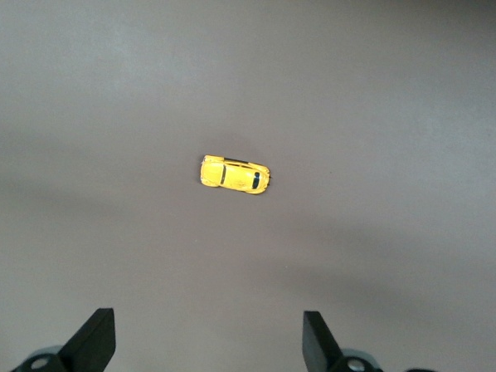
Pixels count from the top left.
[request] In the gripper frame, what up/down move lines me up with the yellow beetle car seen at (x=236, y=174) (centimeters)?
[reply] The TCP, moving up or down in gripper coordinates to center on the yellow beetle car seen at (x=236, y=174), needs to go 6 centimeters up.
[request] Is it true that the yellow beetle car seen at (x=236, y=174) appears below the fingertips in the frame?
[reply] No.
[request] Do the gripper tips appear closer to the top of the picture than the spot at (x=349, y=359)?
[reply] Yes.
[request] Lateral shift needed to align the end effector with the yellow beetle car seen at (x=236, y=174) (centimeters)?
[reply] The lateral shift required before the jaws line up with the yellow beetle car seen at (x=236, y=174) is 2 centimeters right.
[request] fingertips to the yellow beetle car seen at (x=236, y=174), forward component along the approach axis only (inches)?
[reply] Moving straight along its axis, the tool tip reaches the level of the yellow beetle car seen at (x=236, y=174) after 13 inches.
